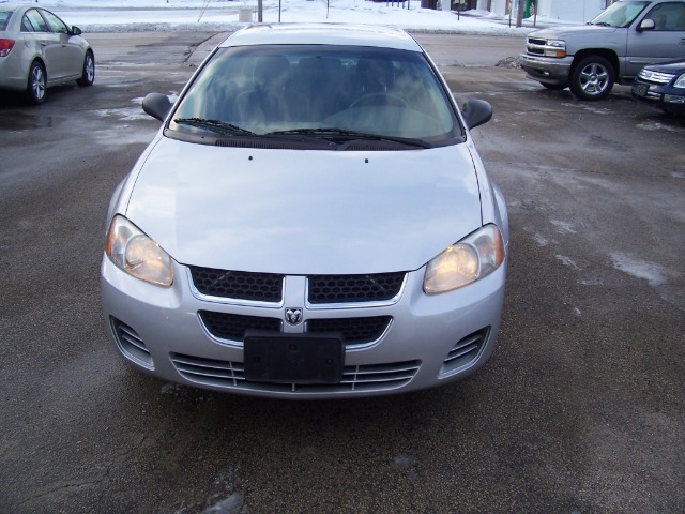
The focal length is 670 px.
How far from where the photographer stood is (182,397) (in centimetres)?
325

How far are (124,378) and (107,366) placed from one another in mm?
173

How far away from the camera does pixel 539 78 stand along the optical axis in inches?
529

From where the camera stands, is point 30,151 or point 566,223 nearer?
point 566,223

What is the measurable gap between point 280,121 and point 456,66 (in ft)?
48.8

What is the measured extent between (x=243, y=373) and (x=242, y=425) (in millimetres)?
428

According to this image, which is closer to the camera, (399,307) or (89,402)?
(399,307)

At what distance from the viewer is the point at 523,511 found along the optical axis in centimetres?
259

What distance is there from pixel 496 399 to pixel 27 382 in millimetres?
2329

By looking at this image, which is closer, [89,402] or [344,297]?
[344,297]

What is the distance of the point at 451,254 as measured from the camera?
2912 mm

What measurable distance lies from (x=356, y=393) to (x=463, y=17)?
41.3m

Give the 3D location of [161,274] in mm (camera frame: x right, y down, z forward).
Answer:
(-768, 75, 2854)

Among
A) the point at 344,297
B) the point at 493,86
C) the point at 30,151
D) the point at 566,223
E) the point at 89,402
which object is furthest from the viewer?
the point at 493,86

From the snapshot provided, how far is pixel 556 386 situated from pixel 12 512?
2531 mm

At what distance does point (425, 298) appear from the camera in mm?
2793

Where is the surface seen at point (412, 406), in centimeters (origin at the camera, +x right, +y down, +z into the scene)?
(34, 72, 325)

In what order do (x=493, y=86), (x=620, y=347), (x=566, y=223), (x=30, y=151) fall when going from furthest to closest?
(x=493, y=86) → (x=30, y=151) → (x=566, y=223) → (x=620, y=347)

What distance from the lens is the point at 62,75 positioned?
12078 millimetres

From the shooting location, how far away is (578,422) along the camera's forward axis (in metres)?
3.16

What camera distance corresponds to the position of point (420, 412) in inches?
126

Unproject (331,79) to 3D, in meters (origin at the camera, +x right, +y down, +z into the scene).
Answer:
(-0.07, -1.10, 4.17)

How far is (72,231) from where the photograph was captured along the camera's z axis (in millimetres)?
5520
